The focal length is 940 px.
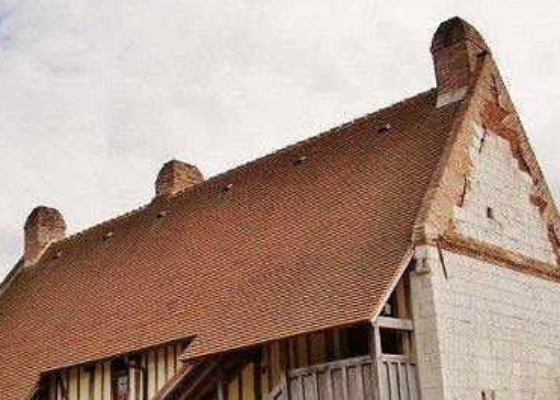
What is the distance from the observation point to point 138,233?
22045 mm

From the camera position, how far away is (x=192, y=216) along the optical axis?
67.4 feet

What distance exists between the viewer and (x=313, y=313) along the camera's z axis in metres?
13.7

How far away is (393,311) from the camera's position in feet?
47.6

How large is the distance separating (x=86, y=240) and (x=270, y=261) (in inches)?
368

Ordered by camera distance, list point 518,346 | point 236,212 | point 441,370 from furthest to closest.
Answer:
point 236,212 > point 518,346 > point 441,370

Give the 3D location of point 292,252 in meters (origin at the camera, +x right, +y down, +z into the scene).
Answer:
(0.20, 0.91, 16.11)

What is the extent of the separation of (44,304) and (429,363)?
11.7 metres

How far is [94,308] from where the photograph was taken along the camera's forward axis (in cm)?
1993

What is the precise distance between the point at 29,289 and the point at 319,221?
10954mm

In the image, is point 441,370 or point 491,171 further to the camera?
point 491,171

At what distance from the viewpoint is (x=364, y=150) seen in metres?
17.7

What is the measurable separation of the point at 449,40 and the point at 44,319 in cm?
1110

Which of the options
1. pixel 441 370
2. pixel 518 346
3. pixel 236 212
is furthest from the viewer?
pixel 236 212

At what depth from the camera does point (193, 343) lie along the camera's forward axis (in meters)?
15.1

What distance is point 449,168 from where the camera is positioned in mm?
15269

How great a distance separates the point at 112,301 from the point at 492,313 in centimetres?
809

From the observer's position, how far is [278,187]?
61.4 feet

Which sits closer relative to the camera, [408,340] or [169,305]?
[408,340]

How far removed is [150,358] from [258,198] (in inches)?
156

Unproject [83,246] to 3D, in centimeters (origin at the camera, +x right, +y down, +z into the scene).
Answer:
(-506, 121, 2409)

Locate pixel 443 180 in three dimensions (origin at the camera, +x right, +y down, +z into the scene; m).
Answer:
(2.57, -0.31, 14.98)

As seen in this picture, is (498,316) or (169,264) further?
(169,264)
